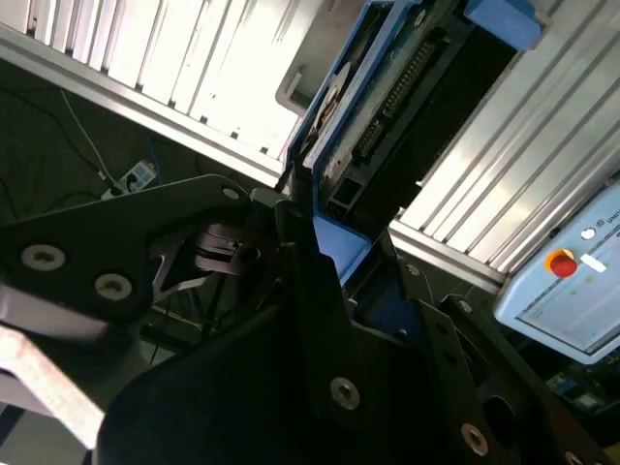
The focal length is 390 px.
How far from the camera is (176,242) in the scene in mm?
92

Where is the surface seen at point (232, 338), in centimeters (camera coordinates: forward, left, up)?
(7.3, 1.4, -2.1)

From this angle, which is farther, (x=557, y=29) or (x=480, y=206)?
(x=480, y=206)

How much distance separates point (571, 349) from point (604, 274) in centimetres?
14.7

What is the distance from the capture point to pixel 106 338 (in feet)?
0.201

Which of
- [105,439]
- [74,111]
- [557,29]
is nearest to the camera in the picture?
[105,439]

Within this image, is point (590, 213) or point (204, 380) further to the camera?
point (590, 213)

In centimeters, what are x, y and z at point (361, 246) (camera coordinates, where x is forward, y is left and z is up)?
(12.0, -1.7, -0.5)

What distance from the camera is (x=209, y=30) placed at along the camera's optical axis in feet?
1.342

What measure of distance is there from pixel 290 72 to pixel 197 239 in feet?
1.208

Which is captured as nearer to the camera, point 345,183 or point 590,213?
point 345,183

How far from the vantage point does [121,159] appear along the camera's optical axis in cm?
135.2

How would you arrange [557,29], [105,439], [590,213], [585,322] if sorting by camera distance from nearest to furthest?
[105,439] → [557,29] → [590,213] → [585,322]

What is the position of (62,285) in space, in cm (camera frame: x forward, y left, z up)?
(6.1, 3.9, -0.9)

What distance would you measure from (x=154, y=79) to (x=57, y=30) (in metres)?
0.108

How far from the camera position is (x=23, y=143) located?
52.28 inches

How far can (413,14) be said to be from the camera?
0.113 m

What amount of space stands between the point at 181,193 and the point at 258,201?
0.082ft

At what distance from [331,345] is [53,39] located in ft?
1.636

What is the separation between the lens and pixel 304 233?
0.344 feet

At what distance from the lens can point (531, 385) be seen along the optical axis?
0.306 ft

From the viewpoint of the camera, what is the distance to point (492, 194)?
1.646 ft

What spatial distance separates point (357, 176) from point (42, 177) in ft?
5.331
